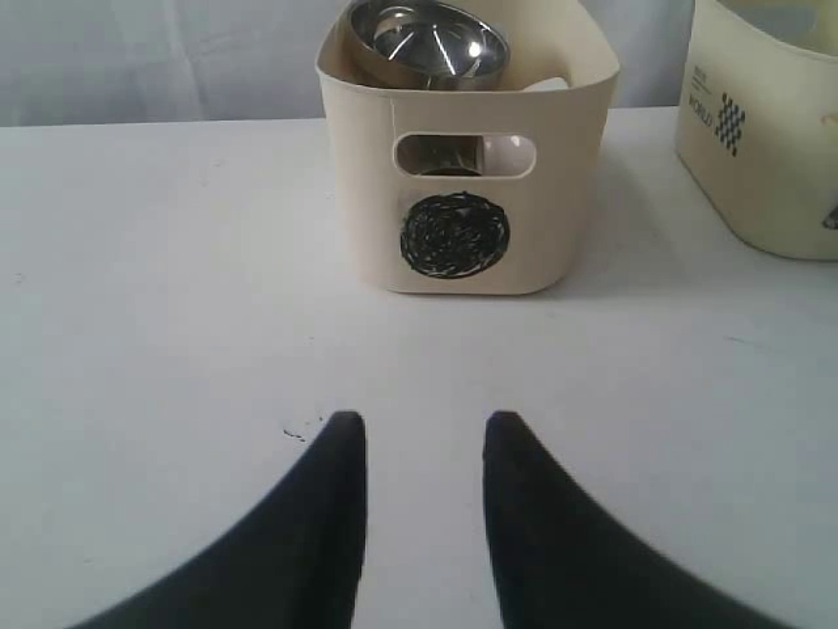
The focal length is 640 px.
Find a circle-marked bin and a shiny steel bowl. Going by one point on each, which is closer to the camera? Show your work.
Circle-marked bin: at (499, 232), depth ≈ 38.8 cm
Shiny steel bowl: at (409, 45), depth ≈ 48.2 cm
Comparison: 38.8 < 48.2
Answer: circle-marked bin
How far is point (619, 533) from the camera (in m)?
0.08
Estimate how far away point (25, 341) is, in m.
0.40
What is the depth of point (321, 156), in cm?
62.3
